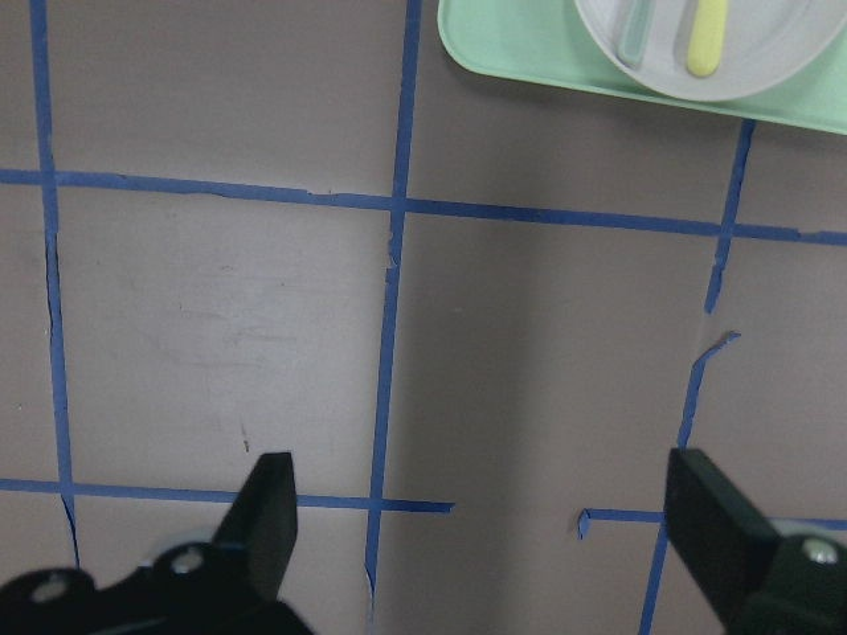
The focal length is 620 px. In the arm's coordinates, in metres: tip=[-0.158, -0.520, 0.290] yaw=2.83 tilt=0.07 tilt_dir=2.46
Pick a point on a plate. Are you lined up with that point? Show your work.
Plate: pixel (774, 36)
Where the gripper would land: (432, 275)
Offset right in the image ≈ 0.232 m
Offset up in the image ≈ 0.159 m
Image right, in the arm's axes = (cos(yaw), sin(yaw)) = (cos(2.83), sin(2.83)) = (-0.952, 0.307)
Image up, in the arm's axes = (-sin(yaw), cos(yaw)) = (-0.307, -0.952)
Move = offset right × image right + offset up × image up = 0.232 × (-0.952, 0.307) + 0.159 × (-0.307, -0.952) = (-0.270, -0.080) m
Goal = tip + move = (-0.158, -0.520) + (-0.270, -0.080) = (-0.428, -0.600) m
Length of the move = √((-0.270)² + (-0.080)²) = 0.282 m
Lined up (within 0.02 m)? 0.282 ≥ 0.02, so no
